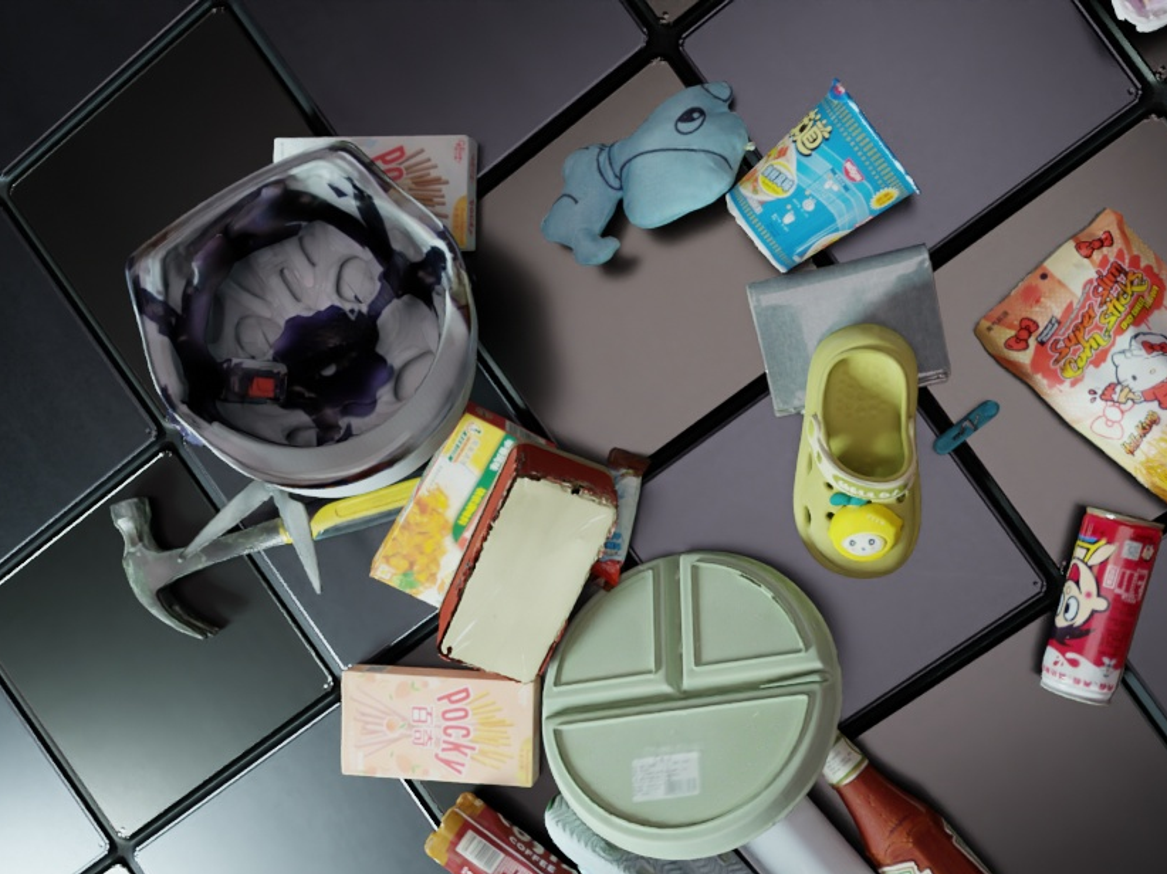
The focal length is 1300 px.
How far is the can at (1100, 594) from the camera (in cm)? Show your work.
Edges: (1126, 514), (1073, 699)
Actual span ≈ 13.6 cm
Span in the image = sqrt((1126 - 1073)^2 + (699 - 514)^2) = 192 px
Depth = focal length * actual span / span in the image = 1300 * 13.6 / 192 = 92.1 cm
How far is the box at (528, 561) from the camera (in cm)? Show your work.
Edges: (576, 456), (475, 669)
Actual span ≈ 17.1 cm
Span in the image = sqrt((576 - 475)^2 + (669 - 456)^2) = 236 px
Depth = focal length * actual span / span in the image = 1300 * 17.1 / 236 = 94.2 cm
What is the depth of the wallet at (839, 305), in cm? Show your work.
Edges: (760, 350), (940, 309)
Actual span ≈ 13.3 cm
Span in the image = sqrt((940 - 760)^2 + (350 - 309)^2) = 185 px
Depth = focal length * actual span / span in the image = 1300 * 13.3 / 185 = 93.5 cm
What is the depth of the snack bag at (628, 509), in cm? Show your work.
Edges: (631, 452), (600, 587)
Actual span ≈ 10.5 cm
Span in the image = sqrt((631 - 600)^2 + (587 - 452)^2) = 139 px
Depth = focal length * actual span / span in the image = 1300 * 10.5 / 139 = 98.2 cm
